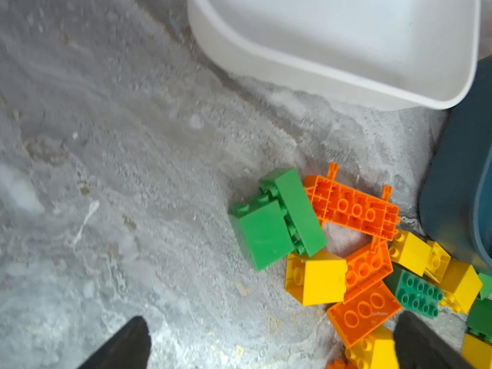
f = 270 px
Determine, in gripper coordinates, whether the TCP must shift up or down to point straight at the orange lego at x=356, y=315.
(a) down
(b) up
a
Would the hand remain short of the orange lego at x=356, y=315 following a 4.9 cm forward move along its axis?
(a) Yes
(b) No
a
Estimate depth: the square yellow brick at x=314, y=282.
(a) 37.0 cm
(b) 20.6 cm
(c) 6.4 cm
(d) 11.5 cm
b
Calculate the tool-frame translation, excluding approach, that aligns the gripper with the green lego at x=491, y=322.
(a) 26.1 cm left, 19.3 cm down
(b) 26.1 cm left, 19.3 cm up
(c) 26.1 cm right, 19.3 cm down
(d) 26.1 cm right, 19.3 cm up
c
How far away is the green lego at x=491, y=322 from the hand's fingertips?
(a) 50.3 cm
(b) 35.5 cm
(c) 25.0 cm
b
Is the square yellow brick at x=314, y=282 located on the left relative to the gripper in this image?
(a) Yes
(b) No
b
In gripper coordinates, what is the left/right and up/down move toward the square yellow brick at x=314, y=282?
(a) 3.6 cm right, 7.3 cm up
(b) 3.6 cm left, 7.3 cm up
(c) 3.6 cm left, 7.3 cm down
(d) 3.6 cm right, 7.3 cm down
d
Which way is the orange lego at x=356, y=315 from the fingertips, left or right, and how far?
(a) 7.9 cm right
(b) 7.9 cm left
a
